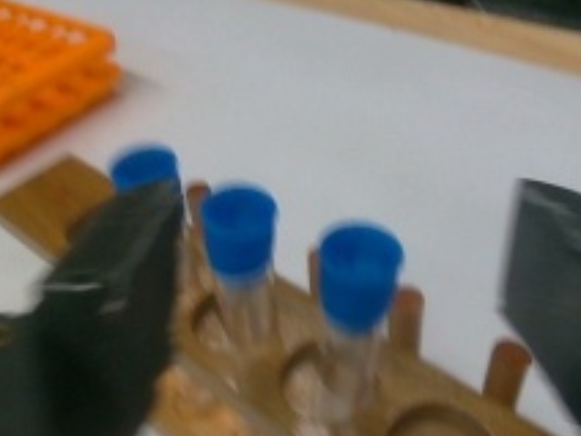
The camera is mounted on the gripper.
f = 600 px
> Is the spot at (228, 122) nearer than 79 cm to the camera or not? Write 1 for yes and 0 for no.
1
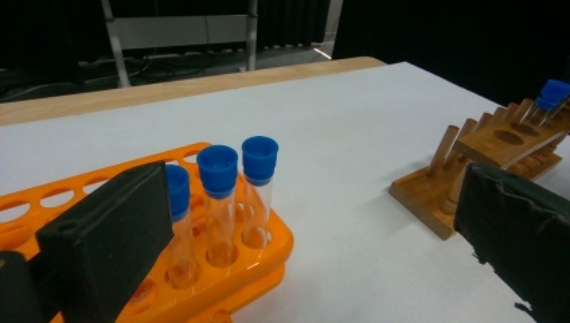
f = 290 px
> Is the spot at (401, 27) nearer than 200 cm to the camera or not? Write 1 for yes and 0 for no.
1
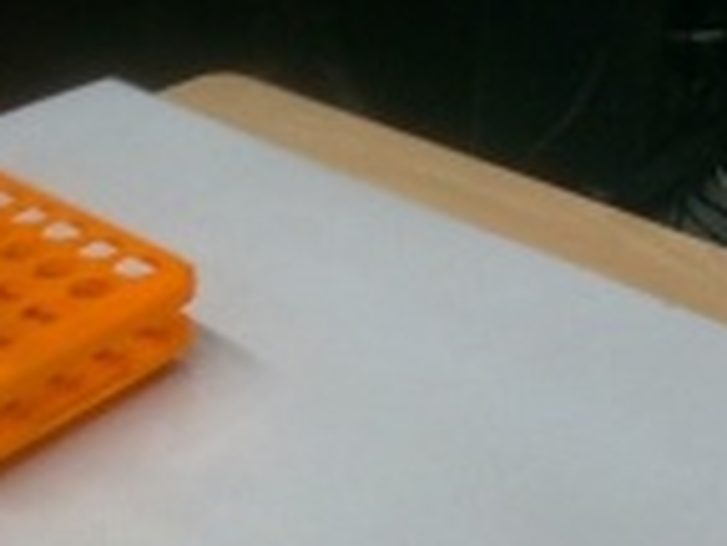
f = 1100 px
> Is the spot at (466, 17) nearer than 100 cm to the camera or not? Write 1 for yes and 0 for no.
0
